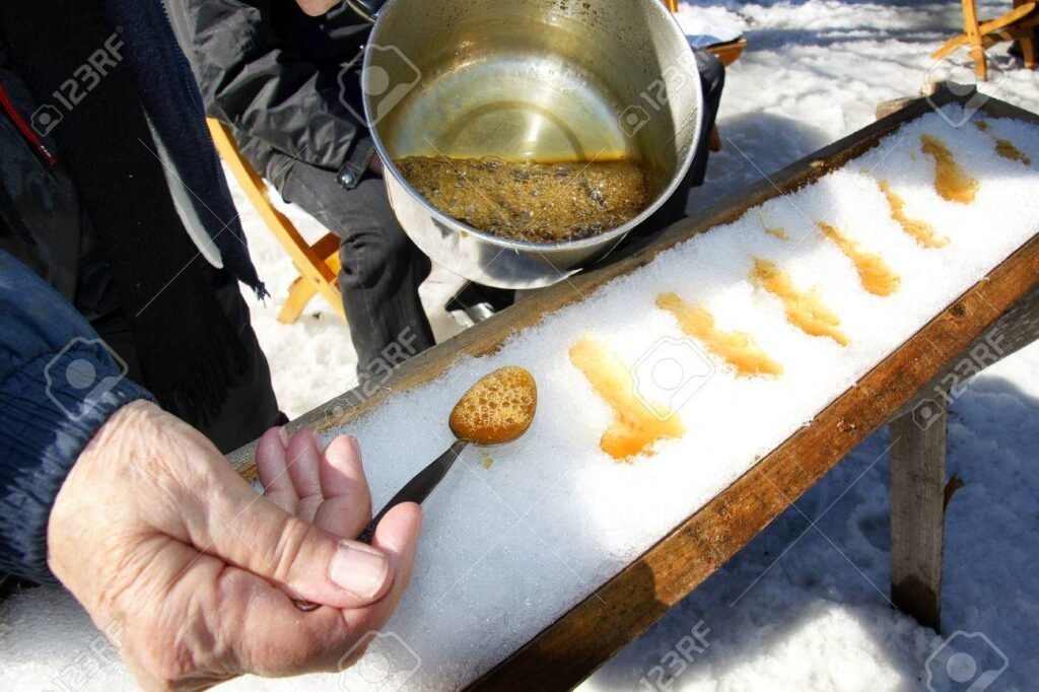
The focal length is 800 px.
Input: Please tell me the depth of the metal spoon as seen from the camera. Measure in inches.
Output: 14.3 inches
